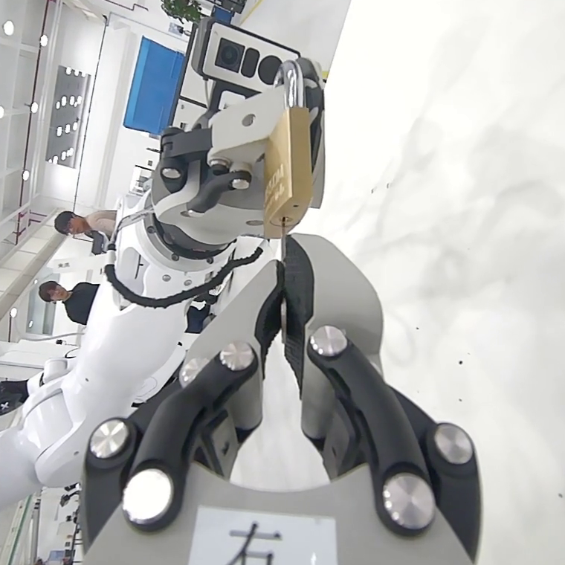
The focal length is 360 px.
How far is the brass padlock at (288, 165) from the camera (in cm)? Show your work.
True size ≈ 4.2 cm
Edges: (288, 108), (288, 230)
Apparent size = 230 - 108 = 122 px
Depth = focal length * true size / apparent size = 360 * 4.2 / 122 = 12.4 cm
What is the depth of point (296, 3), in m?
3.197
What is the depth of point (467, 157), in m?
0.243
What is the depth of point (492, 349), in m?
0.204
